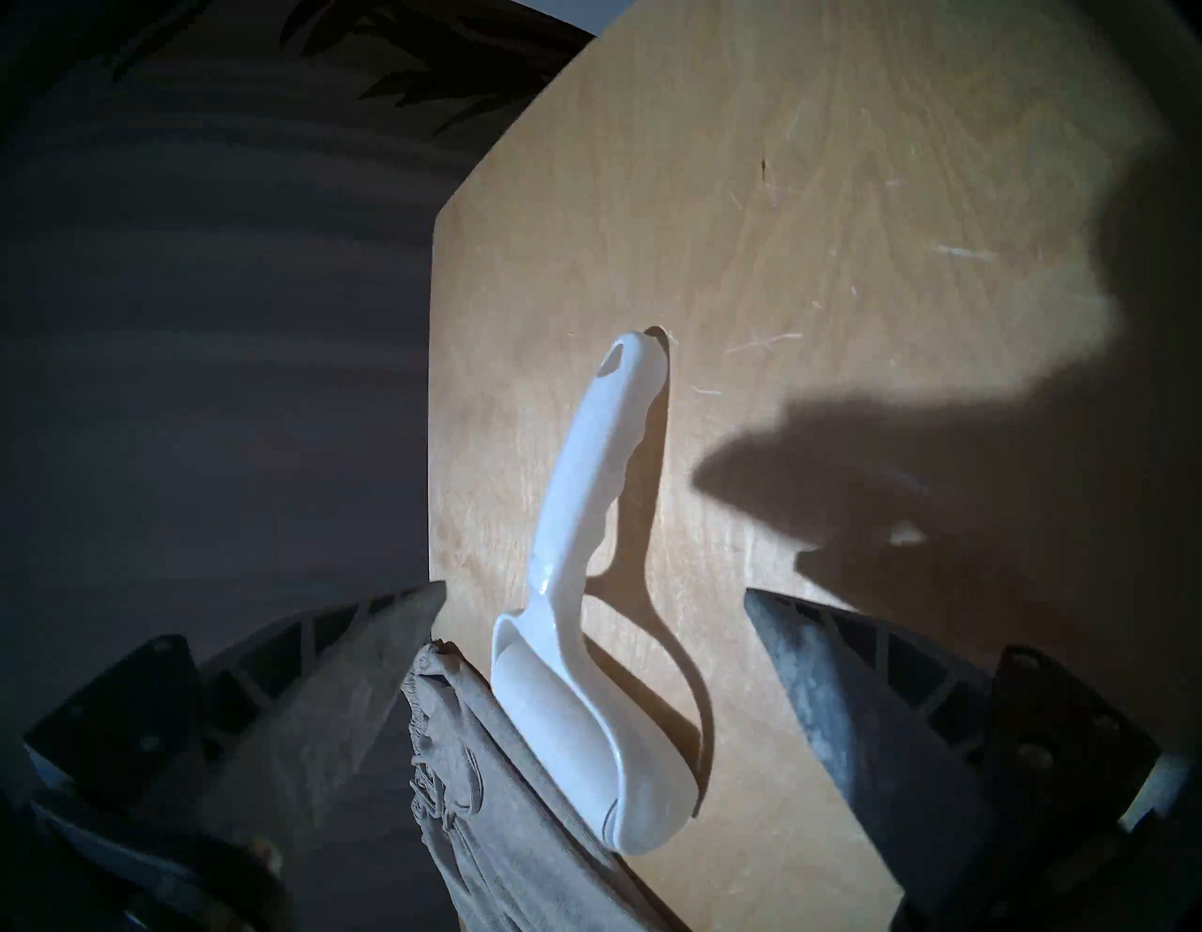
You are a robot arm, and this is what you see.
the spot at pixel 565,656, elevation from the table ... 4 centimetres
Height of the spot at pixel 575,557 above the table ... 4 centimetres
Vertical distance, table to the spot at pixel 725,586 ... 0 centimetres
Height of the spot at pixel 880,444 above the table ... 0 centimetres
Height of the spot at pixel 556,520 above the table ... 4 centimetres
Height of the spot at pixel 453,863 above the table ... 2 centimetres
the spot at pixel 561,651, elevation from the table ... 4 centimetres
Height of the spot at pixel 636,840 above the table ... 3 centimetres
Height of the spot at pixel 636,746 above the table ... 3 centimetres
